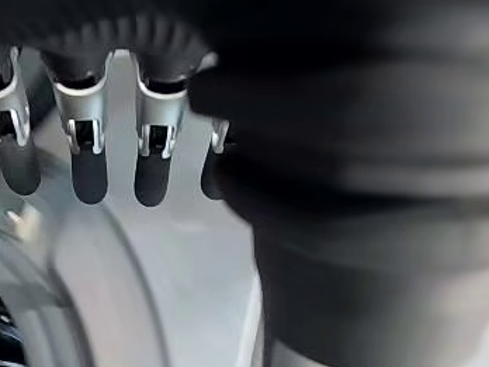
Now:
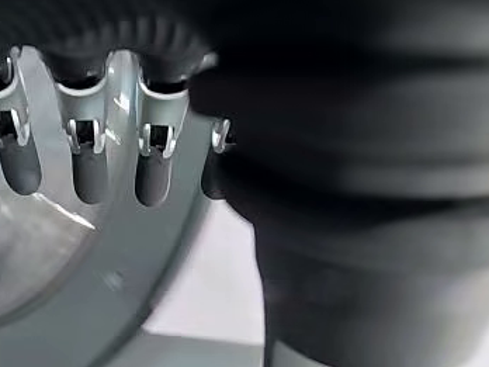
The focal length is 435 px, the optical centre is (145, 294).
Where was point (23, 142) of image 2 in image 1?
on the gripper
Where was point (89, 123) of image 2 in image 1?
on the gripper
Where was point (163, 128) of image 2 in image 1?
on the gripper
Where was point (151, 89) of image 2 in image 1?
on the gripper
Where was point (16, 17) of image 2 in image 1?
on the gripper
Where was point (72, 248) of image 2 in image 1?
out of view
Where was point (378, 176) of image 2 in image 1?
on the gripper
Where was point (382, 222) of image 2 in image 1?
on the gripper
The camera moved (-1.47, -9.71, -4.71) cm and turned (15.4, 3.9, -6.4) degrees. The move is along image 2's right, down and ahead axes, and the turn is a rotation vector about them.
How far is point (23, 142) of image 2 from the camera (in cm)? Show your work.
Match in image 1: it moves with the camera, so can't triangulate
Depth: about 15.9 cm
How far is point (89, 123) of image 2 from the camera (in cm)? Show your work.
Match in image 1: it moves with the camera, so can't triangulate
Depth: about 16.1 cm
